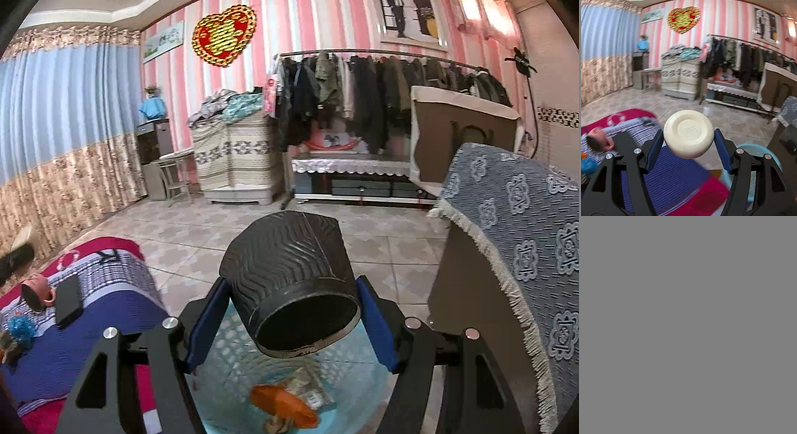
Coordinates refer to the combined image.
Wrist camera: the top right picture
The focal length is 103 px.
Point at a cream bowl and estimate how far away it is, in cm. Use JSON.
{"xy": [688, 134], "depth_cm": 10.9}
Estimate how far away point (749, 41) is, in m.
1.580
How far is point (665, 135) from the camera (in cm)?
10.8
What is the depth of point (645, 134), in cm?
33.5
